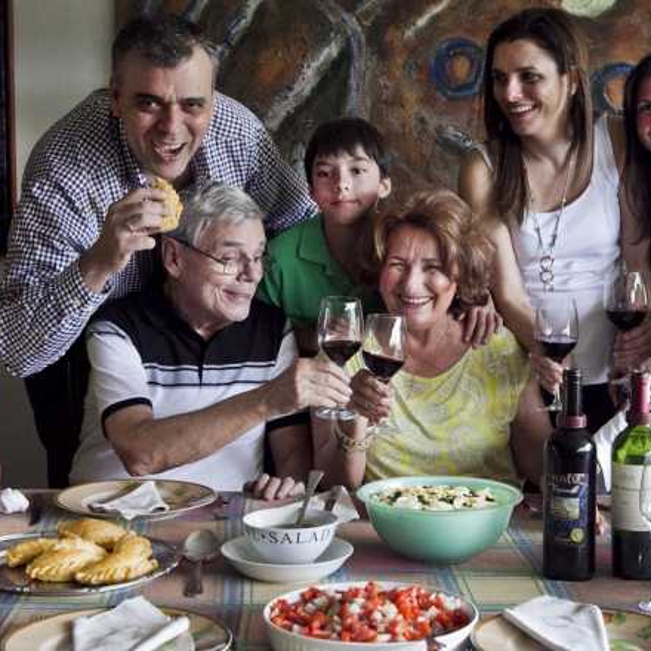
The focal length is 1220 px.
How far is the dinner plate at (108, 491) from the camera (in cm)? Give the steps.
Opposite edges: (55, 497), (219, 497)
True span across the view ≈ 27.9 cm
Span in pixels = 219 − 55 = 164 px
Distance from the camera = focal length × true span / span in pixels = 1220 × 27.9 / 164 = 207.5 cm
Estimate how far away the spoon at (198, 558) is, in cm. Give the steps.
Opposite edges: (198, 529), (198, 596)
True span across the view ≈ 9.5 cm
Span in pixels = 596 − 529 = 67 px
Distance from the camera = focal length × true span / span in pixels = 1220 × 9.5 / 67 = 173.0 cm
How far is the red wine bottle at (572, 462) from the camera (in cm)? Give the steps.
Opposite edges: (572, 369), (568, 581)
True span across the view ≈ 28.2 cm
Span in pixels = √((572 − 568)² + (581 − 369)²) = 212 px
Distance from the camera = focal length × true span / span in pixels = 1220 × 28.2 / 212 = 162.3 cm
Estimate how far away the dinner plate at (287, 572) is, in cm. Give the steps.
Opposite edges: (220, 552), (353, 553)
True span across the view ≈ 17.8 cm
Span in pixels = √((353 − 220)² + (553 − 552)²) = 133 px
Distance from the camera = focal length × true span / span in pixels = 1220 × 17.8 / 133 = 163.3 cm
